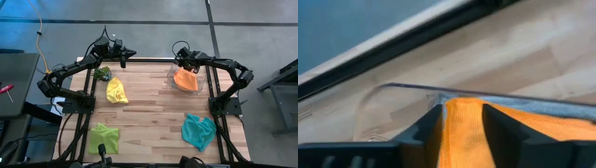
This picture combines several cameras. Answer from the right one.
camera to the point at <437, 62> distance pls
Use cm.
Around 20.5 cm.

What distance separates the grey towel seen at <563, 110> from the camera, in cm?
16.5 cm or so.

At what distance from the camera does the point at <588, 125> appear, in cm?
About 15.7 cm.

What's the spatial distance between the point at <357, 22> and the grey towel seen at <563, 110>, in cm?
Roughly 30.8 cm.

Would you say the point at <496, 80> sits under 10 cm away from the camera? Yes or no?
no

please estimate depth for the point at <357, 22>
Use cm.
It's about 23.5 cm away.

